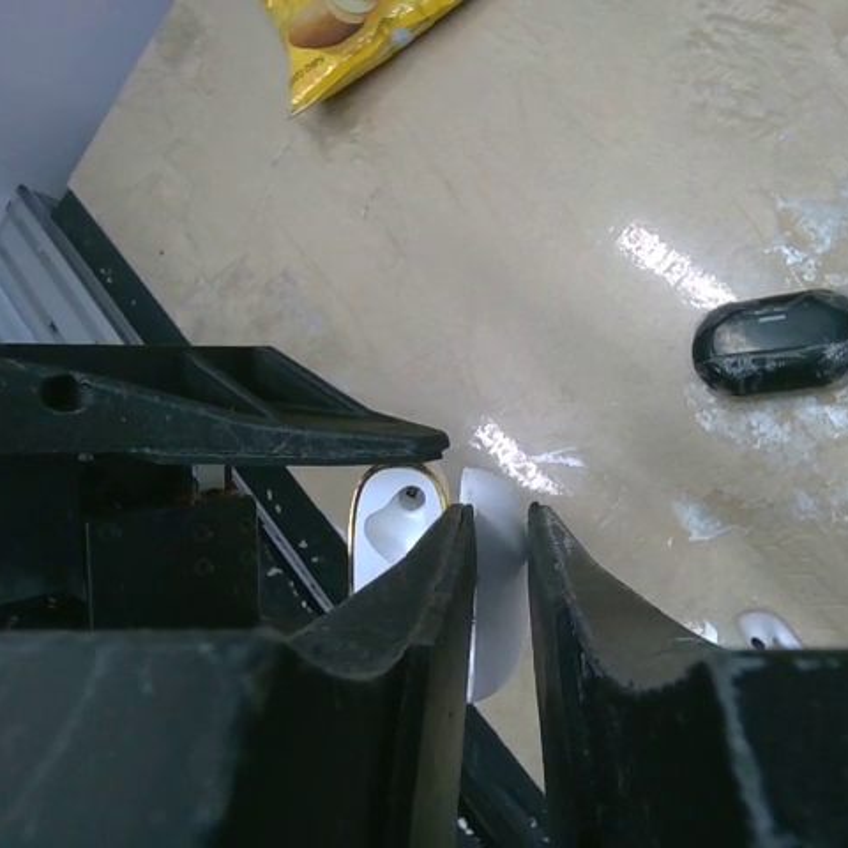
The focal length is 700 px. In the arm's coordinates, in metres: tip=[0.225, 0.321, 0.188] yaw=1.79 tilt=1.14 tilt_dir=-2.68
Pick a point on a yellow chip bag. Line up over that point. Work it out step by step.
Yellow chip bag: pixel (340, 39)
Spot straight below the gripper: (508, 519)
Offset right in the image ≈ -0.175 m
Offset up in the image ≈ 0.294 m
Image right, in the arm's axes = (cos(yaw), sin(yaw)) = (cos(1.79), sin(1.79)) = (-0.217, 0.976)
Image up, in the arm's axes = (-sin(yaw), cos(yaw)) = (-0.976, -0.217)
Move = offset right × image right + offset up × image up = -0.175 × (-0.217, 0.976) + 0.294 × (-0.976, -0.217) = (-0.249, -0.235) m
Goal = tip + move = (0.225, 0.321) + (-0.249, -0.235) = (-0.024, 0.086) m
Length of the move = √((-0.249)² + (-0.235)²) = 0.342 m
Already lined up (within 0.02 m)? 0.342 ≥ 0.02, so no
